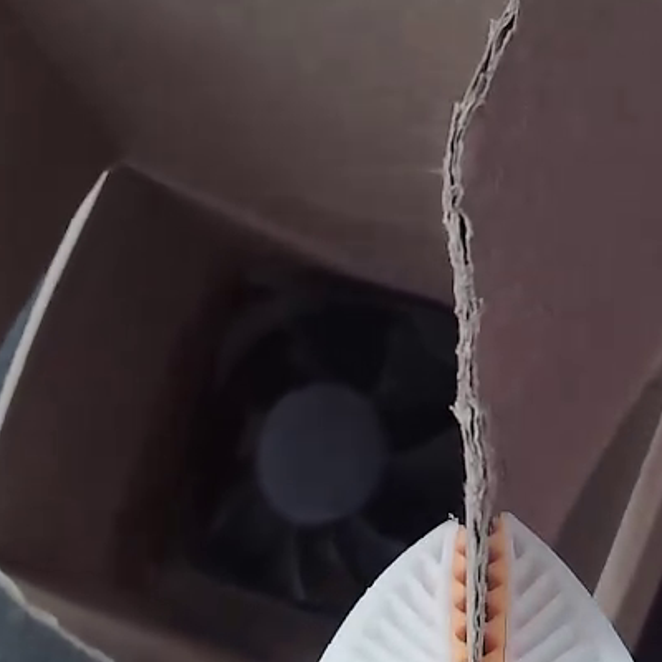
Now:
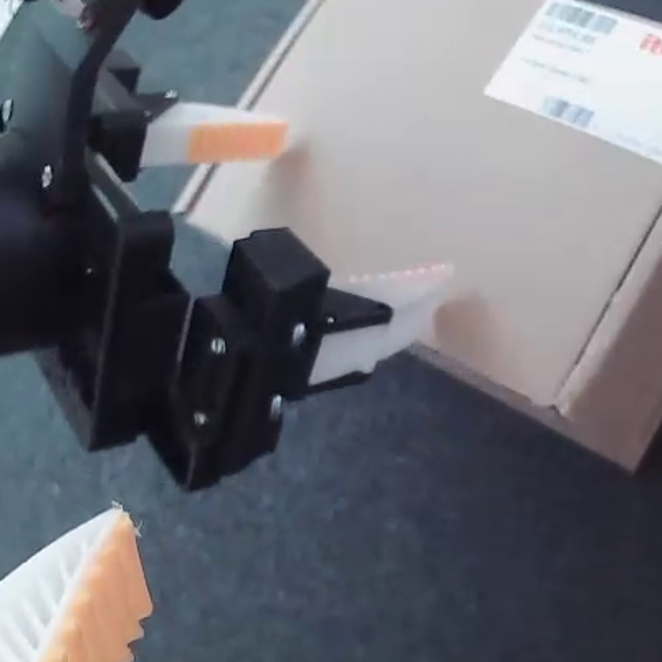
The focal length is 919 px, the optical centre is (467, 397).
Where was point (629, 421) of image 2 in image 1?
out of view
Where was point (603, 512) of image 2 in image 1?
out of view
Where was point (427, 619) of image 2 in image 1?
out of view
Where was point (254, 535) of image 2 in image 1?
out of view
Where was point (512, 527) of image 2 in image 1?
out of view
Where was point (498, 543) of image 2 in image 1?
out of view
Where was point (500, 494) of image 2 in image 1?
out of view
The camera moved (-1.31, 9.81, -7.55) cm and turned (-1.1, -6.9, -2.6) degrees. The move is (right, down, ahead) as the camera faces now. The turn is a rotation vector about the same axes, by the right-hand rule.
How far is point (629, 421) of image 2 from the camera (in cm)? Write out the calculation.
In image 1: out of view, so can't triangulate
Depth by eye: about 28.8 cm
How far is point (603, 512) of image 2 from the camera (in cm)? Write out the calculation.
In image 1: out of view, so can't triangulate
Depth by eye: about 32.1 cm
